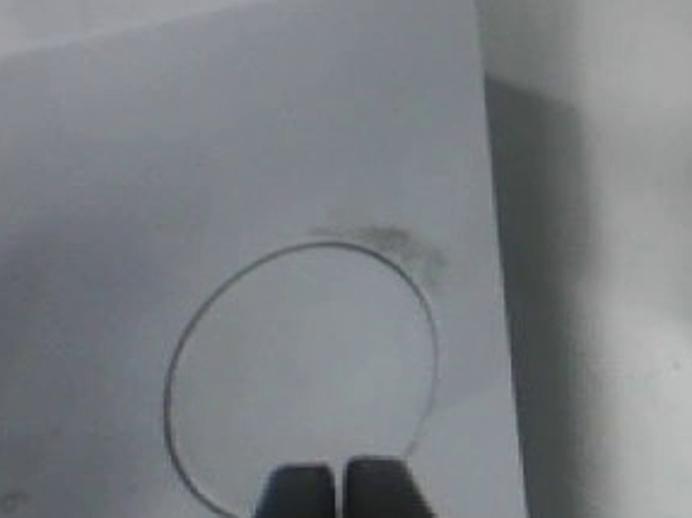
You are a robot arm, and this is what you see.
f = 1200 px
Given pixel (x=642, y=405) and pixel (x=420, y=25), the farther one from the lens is pixel (x=642, y=405).
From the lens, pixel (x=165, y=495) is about 0.13 m away.
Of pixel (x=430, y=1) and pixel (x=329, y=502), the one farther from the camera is pixel (x=430, y=1).
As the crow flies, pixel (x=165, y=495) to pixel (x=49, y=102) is 0.05 m.
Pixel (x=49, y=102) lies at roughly 0.12 m from the camera.
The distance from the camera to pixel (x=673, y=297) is 0.15 m.
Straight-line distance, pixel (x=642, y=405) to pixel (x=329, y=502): 0.07 m.
